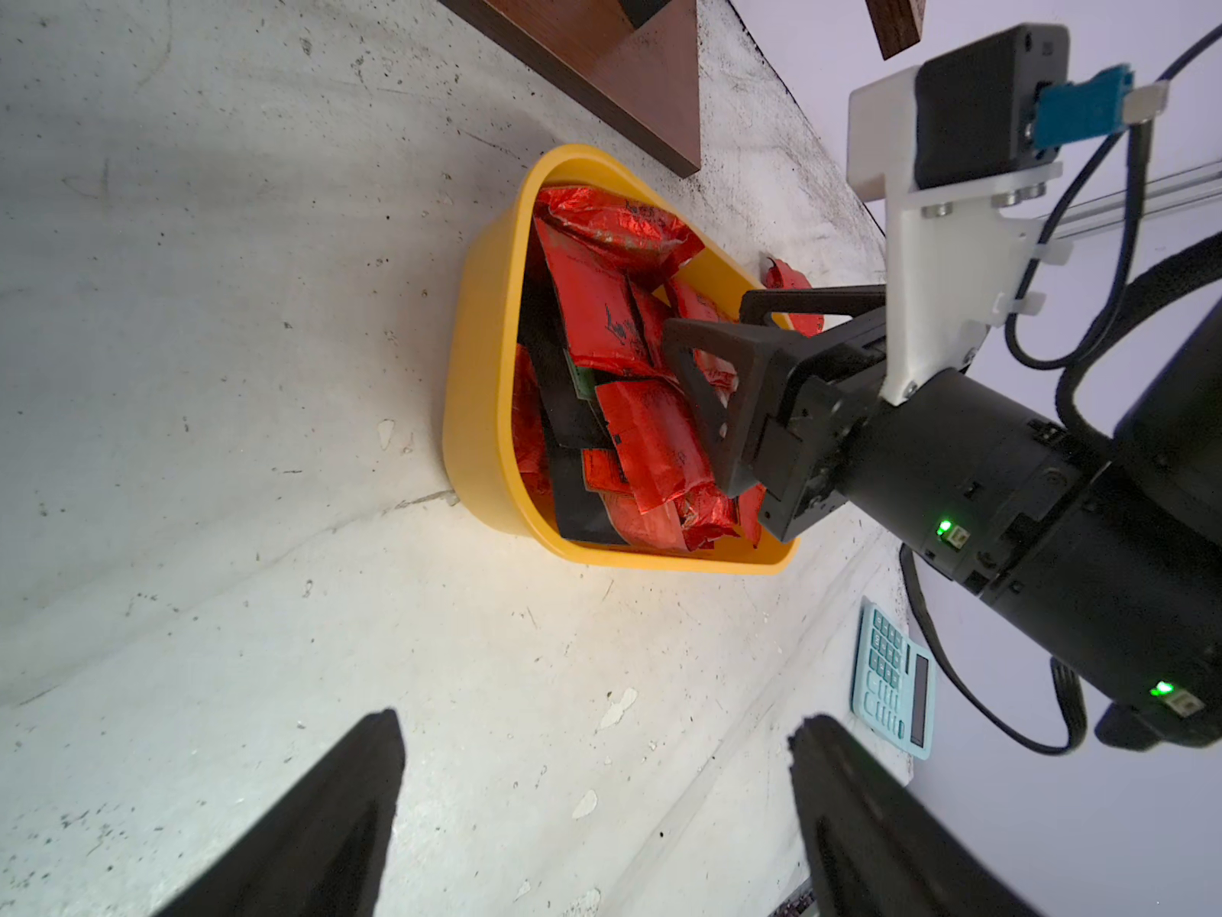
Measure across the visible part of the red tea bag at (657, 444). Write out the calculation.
Real span ≈ 5.3 cm
Edges: (634, 380), (677, 498)
Span in the image = √((677 - 634)² + (498 - 380)²) = 126 px
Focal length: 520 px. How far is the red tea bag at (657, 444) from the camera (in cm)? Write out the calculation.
Depth = focal length · real span / span in the image = 520 · 5.3 / 126 = 21.9 cm
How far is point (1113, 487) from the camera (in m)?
0.142
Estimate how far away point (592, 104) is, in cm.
30.9
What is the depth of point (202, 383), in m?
0.169
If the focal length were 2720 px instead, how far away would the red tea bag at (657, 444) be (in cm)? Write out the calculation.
Depth = focal length · real span / span in the image = 2720 · 5.3 / 126 = 114.4 cm
